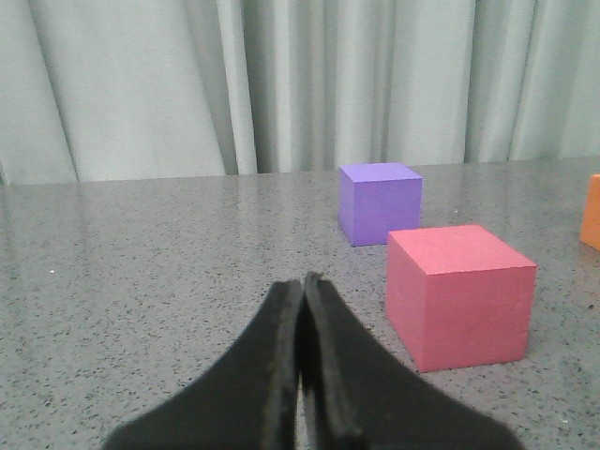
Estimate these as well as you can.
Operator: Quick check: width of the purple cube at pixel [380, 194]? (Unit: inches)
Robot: 2.9
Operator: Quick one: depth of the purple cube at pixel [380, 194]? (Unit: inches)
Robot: 15.5
